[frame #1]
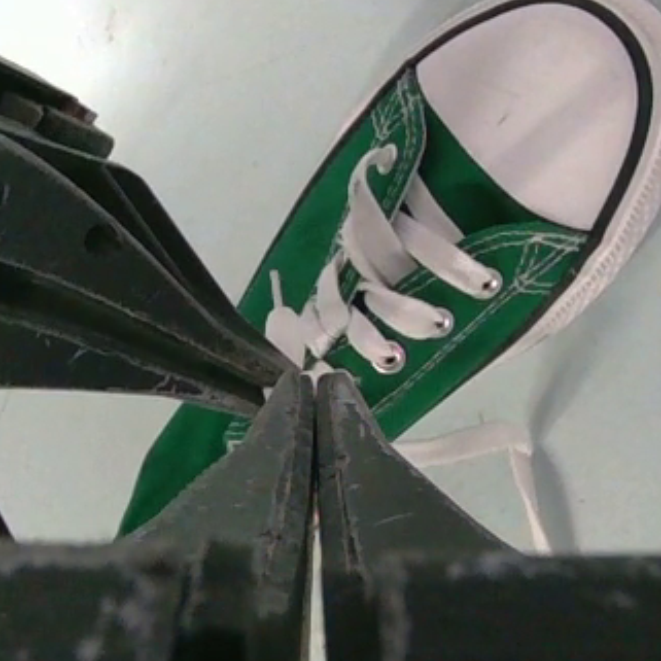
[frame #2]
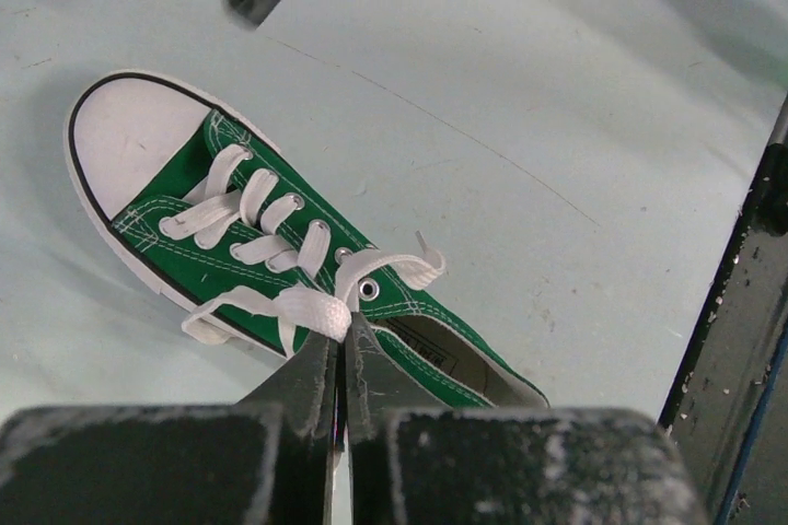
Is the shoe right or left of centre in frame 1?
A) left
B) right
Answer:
B)
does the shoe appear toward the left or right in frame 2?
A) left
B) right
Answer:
A)
